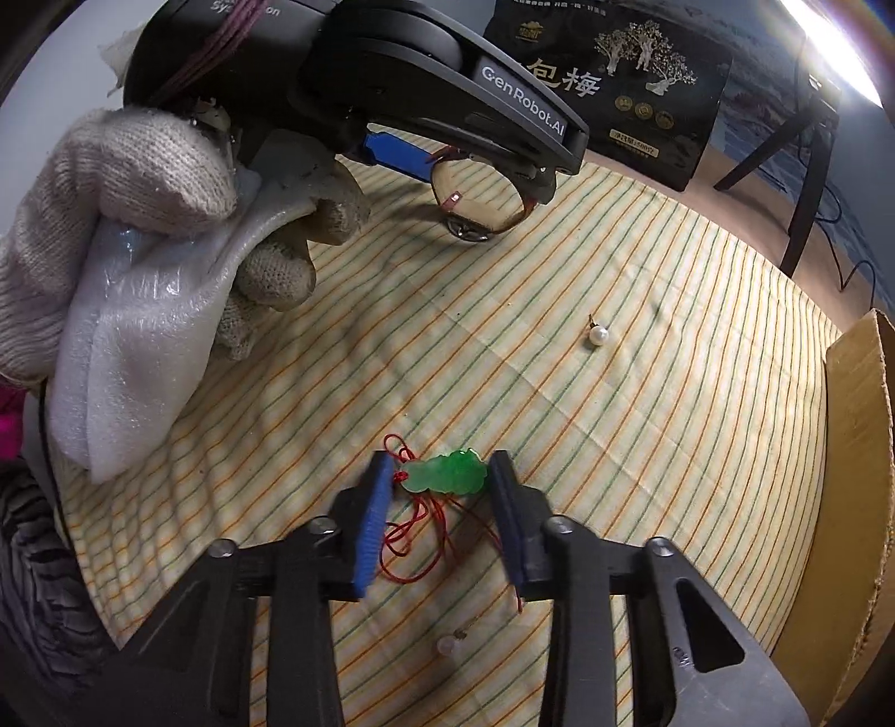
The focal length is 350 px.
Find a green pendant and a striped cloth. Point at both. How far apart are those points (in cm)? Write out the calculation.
Green pendant: at (458, 473), depth ≈ 11.9 cm
Striped cloth: at (685, 430), depth ≈ 12.0 cm
Offset across the image ≈ 10.0 cm
Depth offset = 12.0 - 11.9 = 0.1 cm
Distance = √(offset across the image² + depth offset²) = √(10.0² + 0.1²) = 10.0 cm
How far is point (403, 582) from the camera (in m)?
0.105
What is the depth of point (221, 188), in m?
0.060
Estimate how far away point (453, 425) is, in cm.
13.1
